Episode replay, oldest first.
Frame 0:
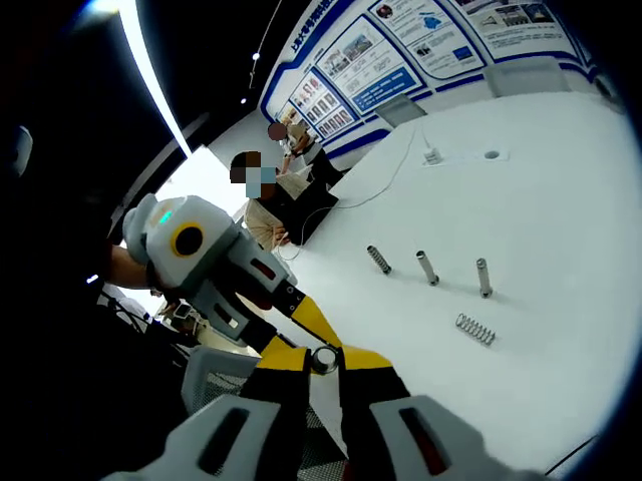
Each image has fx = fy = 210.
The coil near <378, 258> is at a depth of 32 centimeters.
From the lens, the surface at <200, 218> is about 13 centimeters away.
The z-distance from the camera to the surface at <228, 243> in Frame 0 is 17 centimeters.
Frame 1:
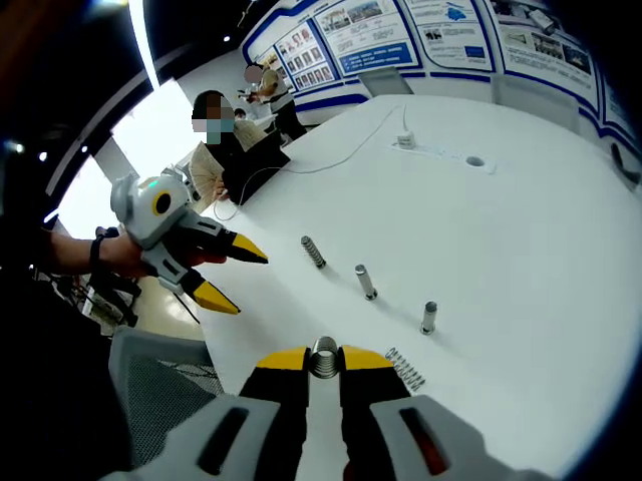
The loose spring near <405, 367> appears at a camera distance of 17 centimeters.
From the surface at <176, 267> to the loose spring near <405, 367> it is 25 centimeters.
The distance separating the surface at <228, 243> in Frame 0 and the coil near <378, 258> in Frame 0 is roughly 23 centimeters.
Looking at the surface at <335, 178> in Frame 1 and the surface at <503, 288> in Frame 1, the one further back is the surface at <335, 178> in Frame 1.
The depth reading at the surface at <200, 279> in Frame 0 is 15 centimeters.
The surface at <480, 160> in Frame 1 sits 32 centimeters from the camera.
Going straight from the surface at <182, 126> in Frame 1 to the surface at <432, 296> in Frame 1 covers 465 centimeters.
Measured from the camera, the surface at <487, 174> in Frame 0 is 31 centimeters away.
